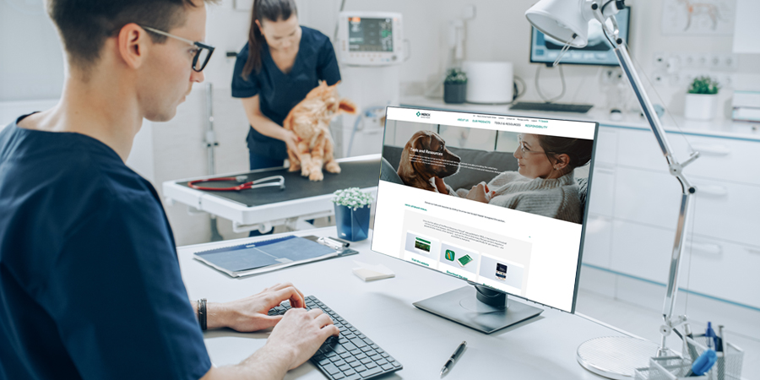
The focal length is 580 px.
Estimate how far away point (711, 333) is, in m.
0.83
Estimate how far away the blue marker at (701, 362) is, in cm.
81.2
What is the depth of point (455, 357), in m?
1.04
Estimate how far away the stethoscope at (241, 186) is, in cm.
238.1
